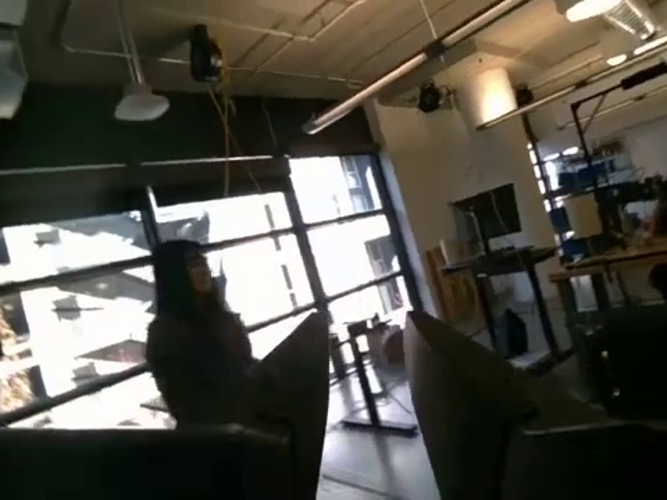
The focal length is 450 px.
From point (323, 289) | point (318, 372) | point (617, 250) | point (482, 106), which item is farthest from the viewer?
point (482, 106)

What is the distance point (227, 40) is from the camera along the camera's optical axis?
10.656ft

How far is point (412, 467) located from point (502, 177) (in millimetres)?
3780

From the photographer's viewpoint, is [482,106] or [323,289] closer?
[323,289]

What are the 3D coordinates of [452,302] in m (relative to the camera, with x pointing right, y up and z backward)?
(1.409, -0.618, -5.356)

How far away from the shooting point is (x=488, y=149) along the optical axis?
17.830 ft

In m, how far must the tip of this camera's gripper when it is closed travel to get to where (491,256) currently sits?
3.293

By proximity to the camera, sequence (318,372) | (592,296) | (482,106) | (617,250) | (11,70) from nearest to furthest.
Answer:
(318,372) < (11,70) < (617,250) < (592,296) < (482,106)

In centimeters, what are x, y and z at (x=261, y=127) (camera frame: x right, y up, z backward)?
(-67.1, 115.4, -422.8)

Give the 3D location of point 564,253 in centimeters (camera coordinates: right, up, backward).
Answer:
(155.5, -2.4, -302.5)

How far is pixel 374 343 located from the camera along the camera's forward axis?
15.313 ft

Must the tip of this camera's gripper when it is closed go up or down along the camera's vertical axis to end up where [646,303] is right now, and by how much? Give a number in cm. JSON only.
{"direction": "down", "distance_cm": 28.7}

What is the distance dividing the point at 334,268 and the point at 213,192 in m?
1.545

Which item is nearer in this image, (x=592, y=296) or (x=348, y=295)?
(x=592, y=296)

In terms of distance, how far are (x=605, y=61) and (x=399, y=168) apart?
2522 mm

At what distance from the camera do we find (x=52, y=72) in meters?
2.954

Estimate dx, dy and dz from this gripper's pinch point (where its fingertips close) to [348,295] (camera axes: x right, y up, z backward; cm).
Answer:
(15.1, -47.8, -485.7)

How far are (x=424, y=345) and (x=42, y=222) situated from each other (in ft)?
12.336

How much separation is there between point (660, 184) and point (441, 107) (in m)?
3.341

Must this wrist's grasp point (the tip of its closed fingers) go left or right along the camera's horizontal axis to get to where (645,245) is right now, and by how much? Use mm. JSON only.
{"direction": "right", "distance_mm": 1811}

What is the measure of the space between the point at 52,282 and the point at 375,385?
9.014 ft

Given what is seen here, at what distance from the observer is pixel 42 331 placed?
3124 mm

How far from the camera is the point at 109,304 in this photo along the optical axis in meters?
3.410

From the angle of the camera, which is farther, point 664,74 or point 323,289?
point 323,289

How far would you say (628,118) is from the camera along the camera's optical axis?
13.003ft

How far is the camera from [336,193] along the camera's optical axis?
5.053 meters

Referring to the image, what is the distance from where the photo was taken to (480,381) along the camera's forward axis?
0.069 meters
